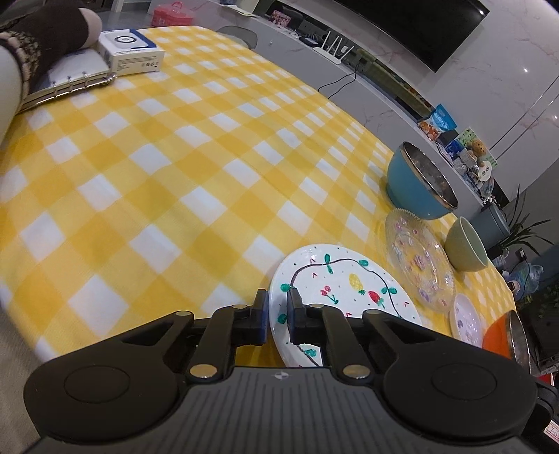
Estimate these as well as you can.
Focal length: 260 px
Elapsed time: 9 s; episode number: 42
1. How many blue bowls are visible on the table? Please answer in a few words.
One blue bowl
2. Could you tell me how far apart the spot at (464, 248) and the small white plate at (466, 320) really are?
10.8 centimetres
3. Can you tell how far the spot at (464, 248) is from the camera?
32.2 centimetres
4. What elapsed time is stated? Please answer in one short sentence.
The stated elapsed time is 9 seconds.
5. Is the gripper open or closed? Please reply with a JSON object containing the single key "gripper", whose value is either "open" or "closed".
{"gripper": "closed"}
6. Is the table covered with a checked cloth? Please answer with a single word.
Yes
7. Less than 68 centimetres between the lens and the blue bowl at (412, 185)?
yes
